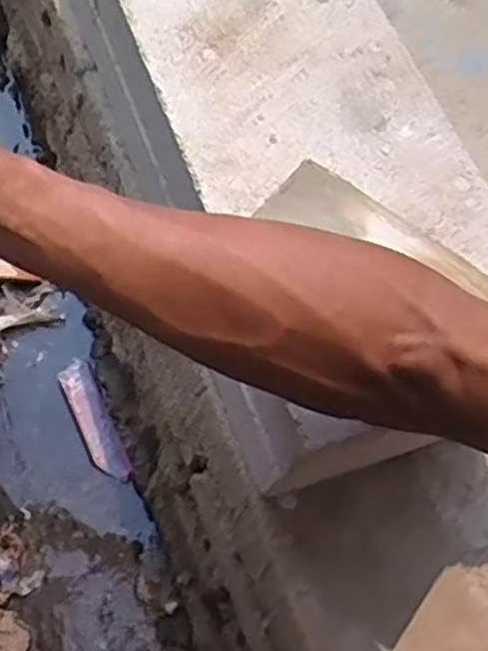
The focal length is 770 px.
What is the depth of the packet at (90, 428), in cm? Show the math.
Opposite edges: (70, 364), (120, 481)
Actual size ≈ 16.1 cm
Size in pixels = √((120 - 70)² + (481 - 364)²) = 127 px
Distance from the camera = focal length · actual size / size in pixels = 770 · 16.1 / 127 = 97.6 cm
